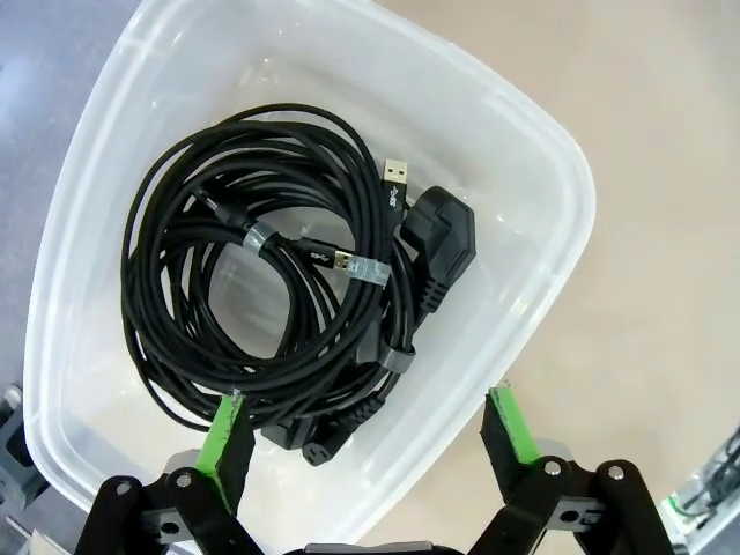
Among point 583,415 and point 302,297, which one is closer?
point 302,297

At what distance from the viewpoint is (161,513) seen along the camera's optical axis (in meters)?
0.08

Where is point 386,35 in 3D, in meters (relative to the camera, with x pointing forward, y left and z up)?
(0.137, -0.007, 0.093)

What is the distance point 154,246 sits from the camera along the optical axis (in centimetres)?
21.3

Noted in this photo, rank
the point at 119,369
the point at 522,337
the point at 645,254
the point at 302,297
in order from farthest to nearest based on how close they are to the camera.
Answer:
the point at 119,369 > the point at 645,254 > the point at 302,297 > the point at 522,337

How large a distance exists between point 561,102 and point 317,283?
0.644 feet

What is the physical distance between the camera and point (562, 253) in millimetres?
155

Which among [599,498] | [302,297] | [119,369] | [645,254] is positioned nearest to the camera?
[599,498]

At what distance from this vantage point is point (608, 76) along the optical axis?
230 mm

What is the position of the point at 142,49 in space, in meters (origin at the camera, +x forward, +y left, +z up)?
(0.142, 0.098, 0.102)

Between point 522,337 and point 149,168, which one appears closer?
point 522,337

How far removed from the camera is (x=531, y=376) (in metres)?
0.30

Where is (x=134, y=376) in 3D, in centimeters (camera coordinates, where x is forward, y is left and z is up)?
(29.7, 18.9, -7.4)

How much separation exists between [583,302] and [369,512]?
0.21m

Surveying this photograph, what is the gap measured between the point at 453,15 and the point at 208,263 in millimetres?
223

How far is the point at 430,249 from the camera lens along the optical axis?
21.7 centimetres

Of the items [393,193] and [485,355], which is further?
[393,193]

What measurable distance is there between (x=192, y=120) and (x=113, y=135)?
0.223 feet

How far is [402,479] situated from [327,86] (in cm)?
22.4

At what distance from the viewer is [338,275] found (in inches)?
10.22

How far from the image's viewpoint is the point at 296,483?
30.6 centimetres

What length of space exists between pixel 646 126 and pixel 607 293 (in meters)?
0.13

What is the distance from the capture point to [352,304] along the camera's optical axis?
8.32 inches
